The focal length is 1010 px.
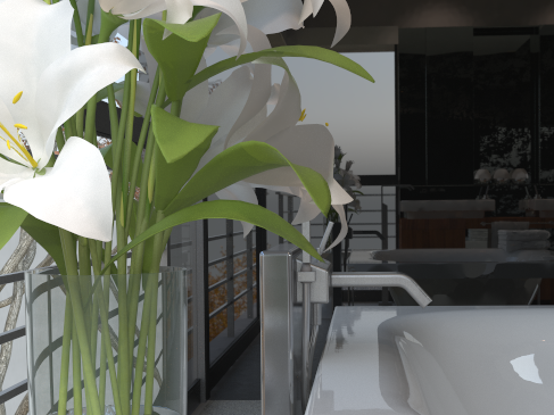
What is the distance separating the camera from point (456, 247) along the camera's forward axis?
4.12 m

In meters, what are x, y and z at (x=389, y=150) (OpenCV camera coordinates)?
(0.46, -0.23, 4.14)

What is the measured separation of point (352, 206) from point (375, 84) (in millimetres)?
508

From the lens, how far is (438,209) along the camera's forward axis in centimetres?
412

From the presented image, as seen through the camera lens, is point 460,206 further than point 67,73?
Yes

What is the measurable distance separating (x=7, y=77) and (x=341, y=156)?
3.44 metres

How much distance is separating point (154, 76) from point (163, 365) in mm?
301

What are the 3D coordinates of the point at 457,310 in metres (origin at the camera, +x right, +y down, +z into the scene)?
(0.51, 0.29, 2.81)

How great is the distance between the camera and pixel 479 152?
4107mm

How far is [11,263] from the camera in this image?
10.1 metres

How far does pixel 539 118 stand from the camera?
409 centimetres

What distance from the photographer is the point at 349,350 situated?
6.69 feet

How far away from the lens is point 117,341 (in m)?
0.82

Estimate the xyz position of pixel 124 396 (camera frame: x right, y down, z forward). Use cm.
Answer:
(-12, 15, 83)

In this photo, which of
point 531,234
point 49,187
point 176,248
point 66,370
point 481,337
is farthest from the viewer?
point 176,248

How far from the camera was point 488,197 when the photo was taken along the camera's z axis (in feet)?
13.5

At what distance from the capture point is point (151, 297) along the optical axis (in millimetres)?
837

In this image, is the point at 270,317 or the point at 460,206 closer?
the point at 270,317

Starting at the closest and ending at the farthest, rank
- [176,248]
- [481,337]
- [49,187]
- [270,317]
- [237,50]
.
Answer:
[49,187] < [237,50] < [270,317] < [481,337] < [176,248]

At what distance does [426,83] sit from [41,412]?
11.3 feet

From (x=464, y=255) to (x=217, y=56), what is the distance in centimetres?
131

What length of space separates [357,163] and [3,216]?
3.45 m
